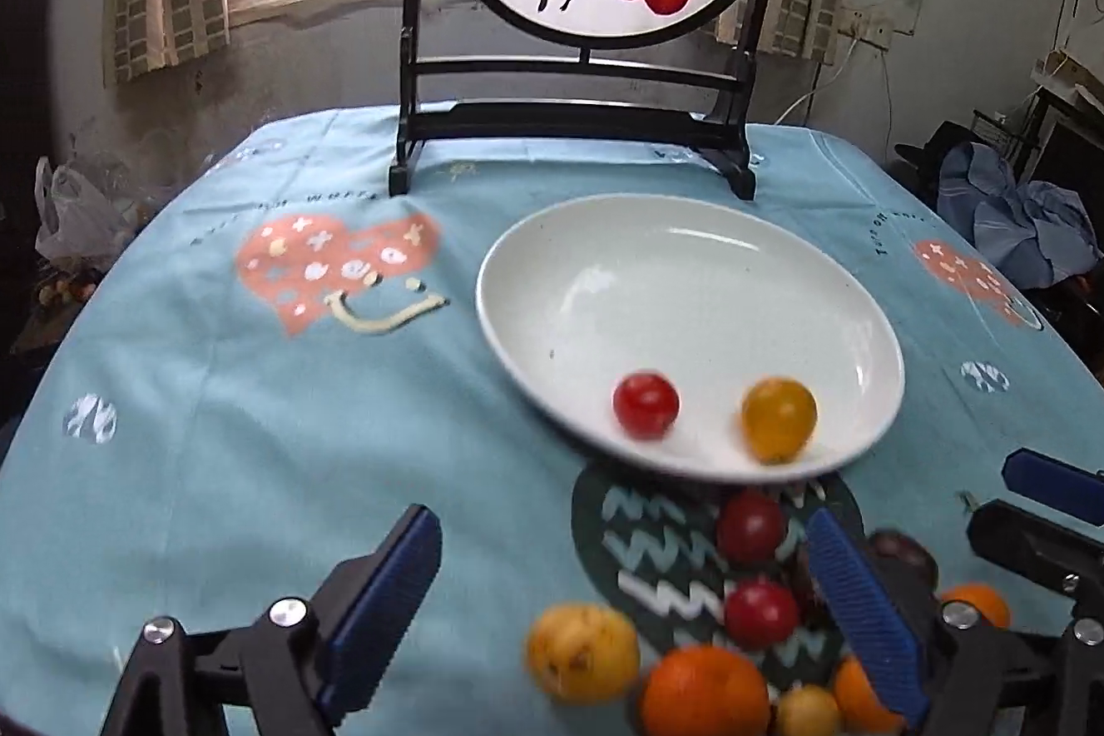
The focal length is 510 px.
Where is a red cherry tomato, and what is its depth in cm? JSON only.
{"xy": [646, 405], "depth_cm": 22.8}
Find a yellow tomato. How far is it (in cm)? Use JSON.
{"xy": [779, 420], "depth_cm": 22.4}
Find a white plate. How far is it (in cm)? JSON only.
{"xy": [690, 290], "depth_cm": 34.2}
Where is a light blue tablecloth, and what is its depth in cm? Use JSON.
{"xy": [207, 424], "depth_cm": 20.0}
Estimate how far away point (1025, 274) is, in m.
0.819
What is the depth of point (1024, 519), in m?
0.110
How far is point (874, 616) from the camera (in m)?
0.078
